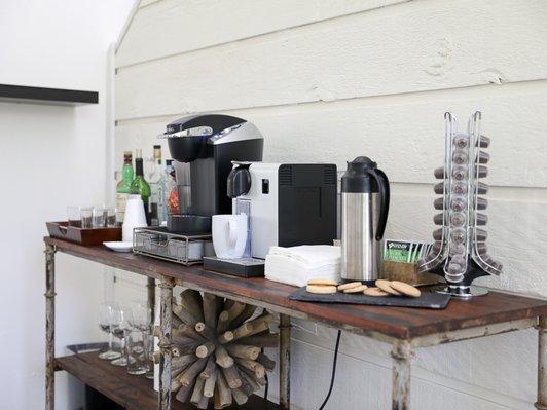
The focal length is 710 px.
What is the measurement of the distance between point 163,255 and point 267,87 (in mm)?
659

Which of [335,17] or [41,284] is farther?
[41,284]

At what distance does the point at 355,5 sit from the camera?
1.91 meters

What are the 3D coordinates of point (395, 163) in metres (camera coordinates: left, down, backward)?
(-0.31, -0.10, -1.81)

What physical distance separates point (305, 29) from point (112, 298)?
159 cm

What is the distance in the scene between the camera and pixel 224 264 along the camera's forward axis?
1.71 metres

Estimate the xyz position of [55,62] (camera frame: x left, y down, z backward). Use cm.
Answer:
(91, -59, -296)

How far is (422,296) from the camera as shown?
1.35m

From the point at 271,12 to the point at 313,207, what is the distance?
734mm

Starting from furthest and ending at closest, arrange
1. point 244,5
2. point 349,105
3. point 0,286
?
point 0,286 → point 244,5 → point 349,105

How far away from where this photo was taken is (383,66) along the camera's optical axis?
1833 millimetres

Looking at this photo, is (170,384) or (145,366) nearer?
(170,384)

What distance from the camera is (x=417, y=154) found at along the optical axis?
1750 millimetres

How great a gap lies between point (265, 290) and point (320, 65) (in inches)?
31.4

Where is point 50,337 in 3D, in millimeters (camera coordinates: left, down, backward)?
(795, 473, -2549)

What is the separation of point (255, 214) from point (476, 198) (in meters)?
0.59

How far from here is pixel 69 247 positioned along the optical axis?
2.35m

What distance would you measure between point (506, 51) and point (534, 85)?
102 millimetres

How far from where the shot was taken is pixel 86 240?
7.64 feet

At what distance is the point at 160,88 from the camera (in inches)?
109

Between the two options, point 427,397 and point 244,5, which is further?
point 244,5

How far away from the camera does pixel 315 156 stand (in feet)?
6.76

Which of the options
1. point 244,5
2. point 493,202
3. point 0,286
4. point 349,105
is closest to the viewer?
point 493,202
